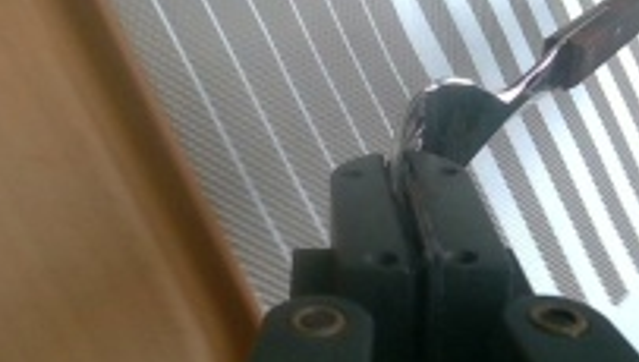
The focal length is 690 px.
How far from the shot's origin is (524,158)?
23.0 centimetres

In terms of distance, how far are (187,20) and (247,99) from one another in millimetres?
24

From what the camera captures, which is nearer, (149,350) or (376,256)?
(376,256)

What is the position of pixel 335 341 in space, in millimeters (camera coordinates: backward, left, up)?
(-71, -2, -17)

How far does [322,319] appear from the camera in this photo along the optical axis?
0.077 metres

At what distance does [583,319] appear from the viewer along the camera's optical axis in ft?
0.240

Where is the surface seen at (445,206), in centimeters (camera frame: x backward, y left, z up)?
(-9.7, -1.8, -0.4)

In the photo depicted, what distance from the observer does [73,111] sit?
0.141 m

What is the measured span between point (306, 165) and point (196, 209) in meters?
0.040

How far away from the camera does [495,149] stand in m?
0.223

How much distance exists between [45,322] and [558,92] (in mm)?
194

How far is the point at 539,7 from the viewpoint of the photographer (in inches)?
10.04

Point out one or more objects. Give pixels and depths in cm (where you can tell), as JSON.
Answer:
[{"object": "spoon", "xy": [549, 64]}, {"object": "placemat", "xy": [297, 14], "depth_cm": 18.6}]

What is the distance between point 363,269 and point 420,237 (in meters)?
0.011

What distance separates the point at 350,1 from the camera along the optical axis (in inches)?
7.81

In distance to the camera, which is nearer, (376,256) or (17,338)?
(376,256)

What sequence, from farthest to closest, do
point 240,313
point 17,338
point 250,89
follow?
point 250,89 → point 240,313 → point 17,338

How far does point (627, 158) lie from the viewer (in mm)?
269
